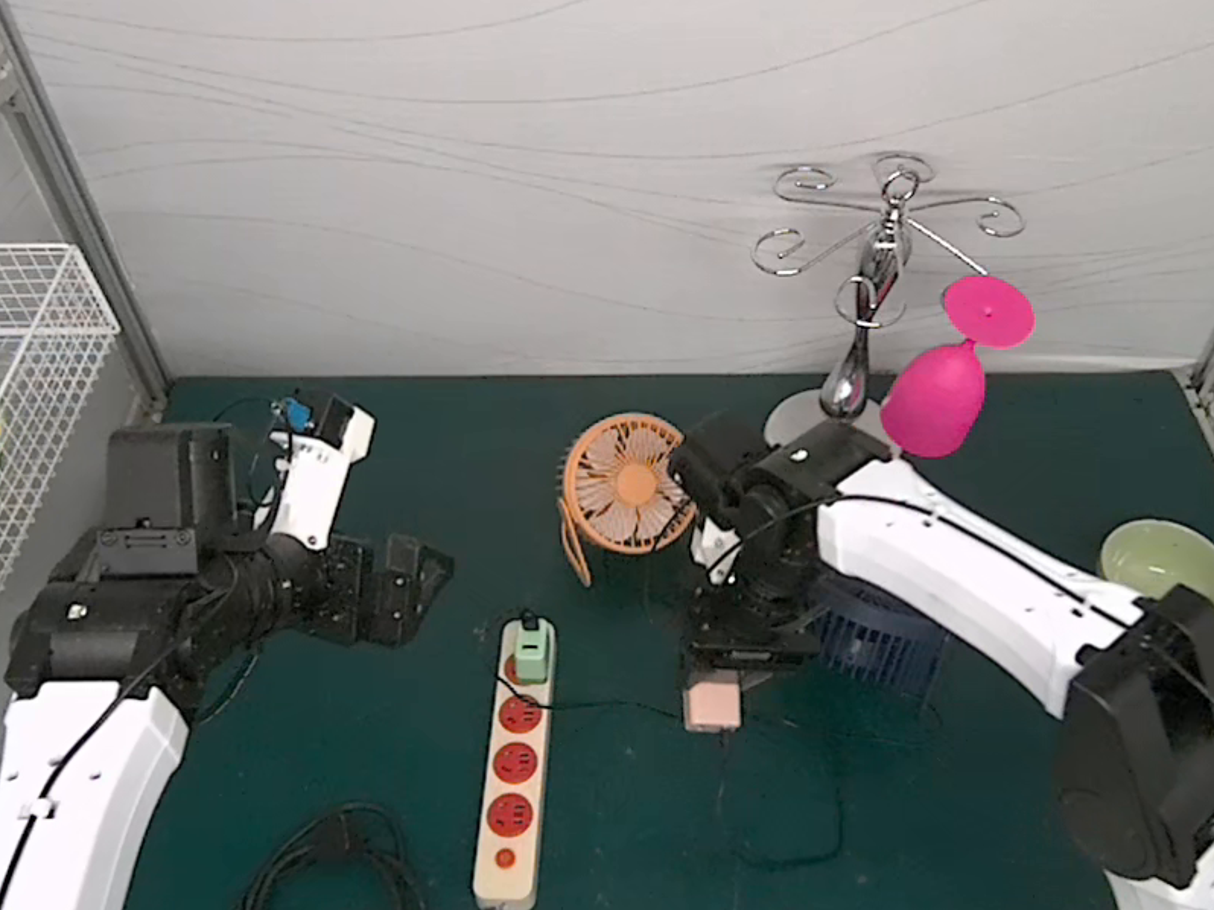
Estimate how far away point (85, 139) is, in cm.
103.7
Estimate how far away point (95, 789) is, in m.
0.463
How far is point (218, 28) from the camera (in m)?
0.952
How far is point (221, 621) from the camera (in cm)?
54.5
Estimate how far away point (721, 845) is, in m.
0.904
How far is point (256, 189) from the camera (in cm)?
107.6
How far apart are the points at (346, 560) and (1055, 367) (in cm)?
88.7
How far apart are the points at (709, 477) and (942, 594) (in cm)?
20.4
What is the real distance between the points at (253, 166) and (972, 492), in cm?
77.7
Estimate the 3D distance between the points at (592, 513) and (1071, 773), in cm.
54.8
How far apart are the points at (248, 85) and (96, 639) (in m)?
0.659
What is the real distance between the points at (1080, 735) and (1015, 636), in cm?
5.8
